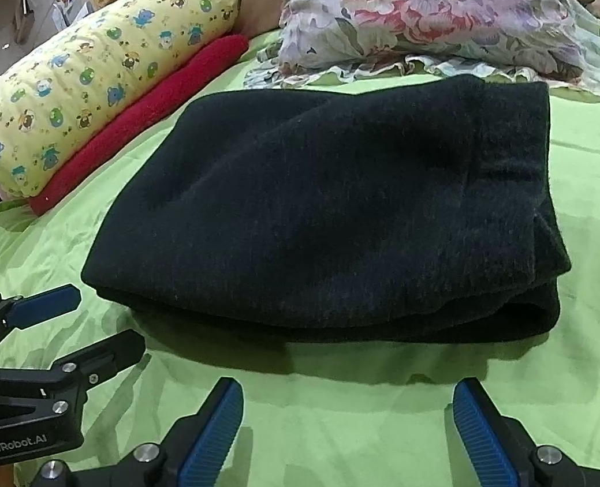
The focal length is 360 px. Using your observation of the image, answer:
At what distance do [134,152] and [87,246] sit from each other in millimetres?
178

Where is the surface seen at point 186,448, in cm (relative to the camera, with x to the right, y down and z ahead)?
(-3.0, 5.0, 7.6)

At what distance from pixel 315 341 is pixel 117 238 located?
12.6cm

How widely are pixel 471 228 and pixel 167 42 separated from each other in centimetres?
57.6

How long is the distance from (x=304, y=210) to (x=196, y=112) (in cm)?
12.7

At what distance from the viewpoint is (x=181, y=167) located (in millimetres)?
200

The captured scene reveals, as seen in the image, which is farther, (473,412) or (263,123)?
(263,123)

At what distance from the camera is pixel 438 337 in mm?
136

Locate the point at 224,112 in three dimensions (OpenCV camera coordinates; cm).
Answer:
(-4.7, -7.9, 20.2)

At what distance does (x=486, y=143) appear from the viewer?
11.9 cm

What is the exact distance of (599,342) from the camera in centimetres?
9.8

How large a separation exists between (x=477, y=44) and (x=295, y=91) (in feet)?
0.706

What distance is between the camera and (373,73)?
34.8cm

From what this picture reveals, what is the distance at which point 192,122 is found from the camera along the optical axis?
212mm

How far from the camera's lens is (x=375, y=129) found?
0.135 meters

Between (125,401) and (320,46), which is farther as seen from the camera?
(320,46)

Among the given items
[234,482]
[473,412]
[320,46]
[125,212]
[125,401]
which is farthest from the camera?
[320,46]

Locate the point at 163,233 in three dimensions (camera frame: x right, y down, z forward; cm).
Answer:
(-7.0, -0.7, 17.2)

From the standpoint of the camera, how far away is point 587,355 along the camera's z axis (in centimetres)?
9.8

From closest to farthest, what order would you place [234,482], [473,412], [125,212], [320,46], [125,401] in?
1. [473,412]
2. [234,482]
3. [125,401]
4. [125,212]
5. [320,46]

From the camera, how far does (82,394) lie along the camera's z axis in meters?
0.124

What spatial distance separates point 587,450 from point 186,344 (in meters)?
0.189

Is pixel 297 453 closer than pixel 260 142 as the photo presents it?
Yes
